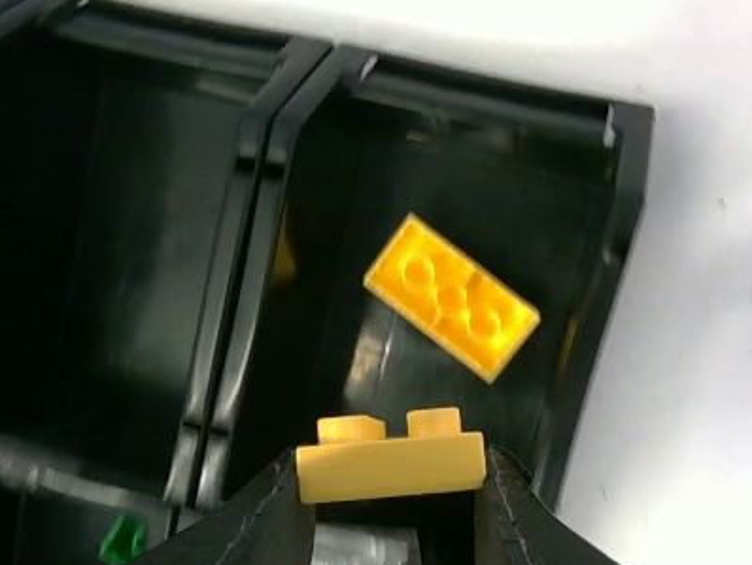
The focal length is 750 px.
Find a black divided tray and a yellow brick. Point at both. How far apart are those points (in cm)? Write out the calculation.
Black divided tray: at (118, 308), depth ≈ 33.3 cm
Yellow brick: at (471, 314), depth ≈ 28.6 cm
Gap in the image plane ≈ 15.6 cm
Depth gap = 33.3 - 28.6 = 4.7 cm
Total distance = √(gap in the image plane² + depth gap²) = √(15.6² + 4.7²) = 16.3 cm
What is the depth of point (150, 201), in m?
0.33
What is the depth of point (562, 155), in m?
0.28
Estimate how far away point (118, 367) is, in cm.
33.6
